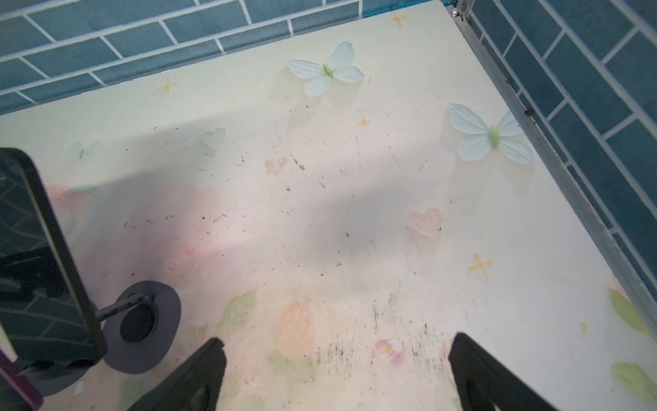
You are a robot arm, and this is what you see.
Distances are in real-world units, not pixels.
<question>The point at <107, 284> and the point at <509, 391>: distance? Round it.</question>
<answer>About 0.37 m.</answer>
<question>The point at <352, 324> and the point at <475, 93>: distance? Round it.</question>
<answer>About 0.32 m.</answer>
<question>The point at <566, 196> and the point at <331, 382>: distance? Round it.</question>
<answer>About 0.32 m.</answer>
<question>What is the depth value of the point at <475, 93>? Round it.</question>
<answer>About 0.31 m.</answer>
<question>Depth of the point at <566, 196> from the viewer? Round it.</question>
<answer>About 0.26 m.</answer>
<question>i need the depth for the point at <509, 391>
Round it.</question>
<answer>About 0.06 m.</answer>
